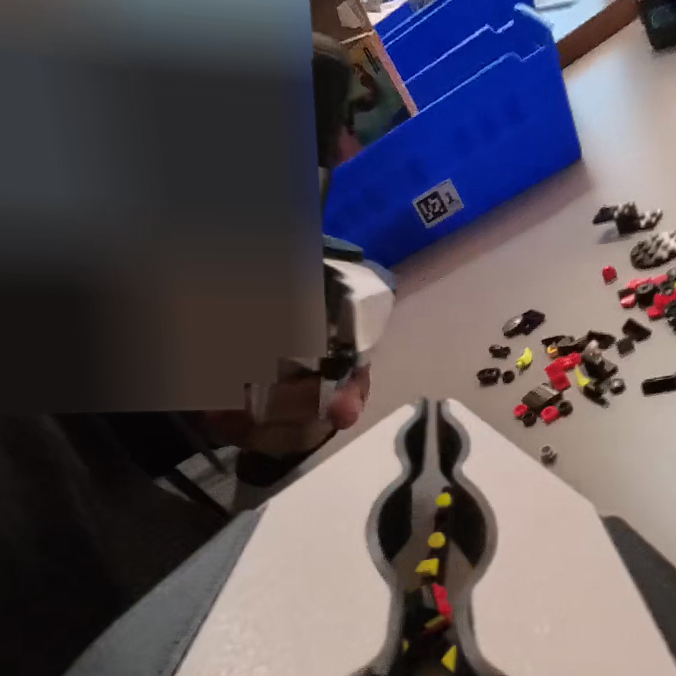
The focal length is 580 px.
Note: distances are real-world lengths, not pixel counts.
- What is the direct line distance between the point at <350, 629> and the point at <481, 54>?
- 718 mm.
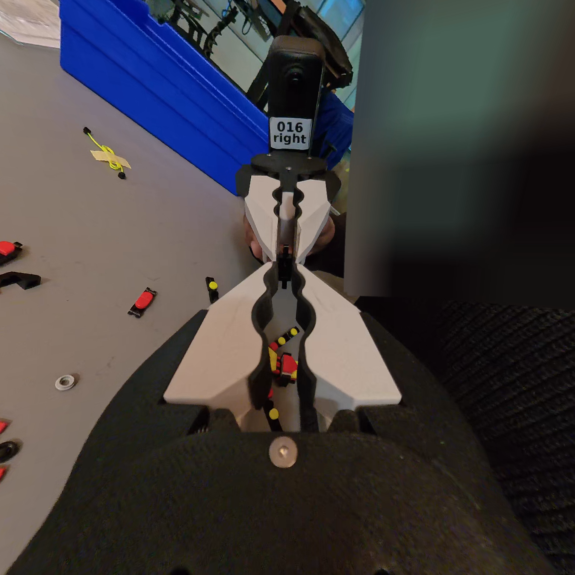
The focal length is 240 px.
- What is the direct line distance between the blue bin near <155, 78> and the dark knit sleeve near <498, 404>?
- 478 mm.
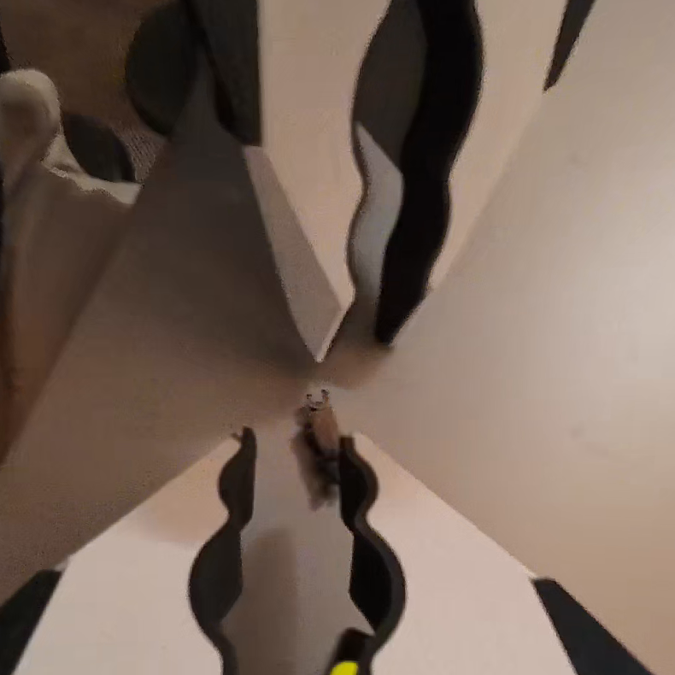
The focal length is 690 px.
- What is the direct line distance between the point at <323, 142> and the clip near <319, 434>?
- 72 mm.
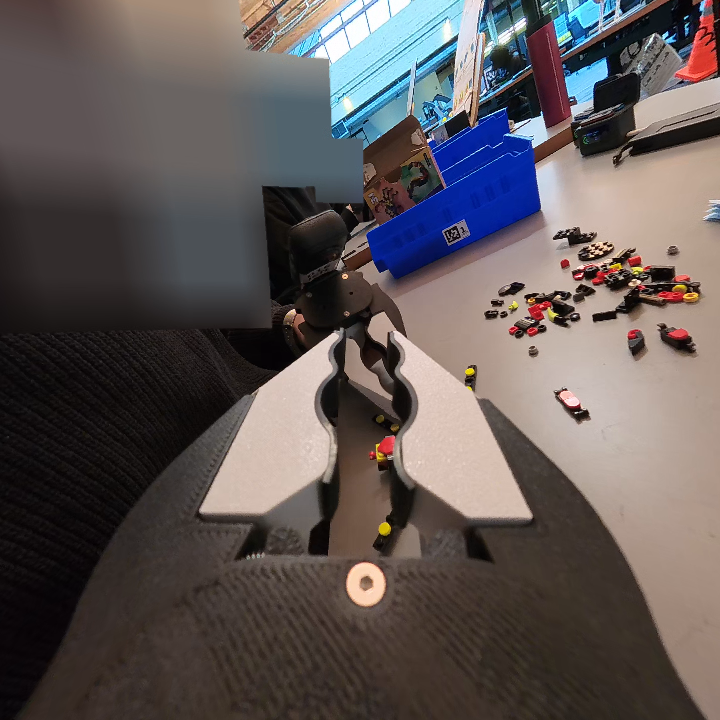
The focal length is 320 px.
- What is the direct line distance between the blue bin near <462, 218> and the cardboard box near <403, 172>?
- 150 mm.
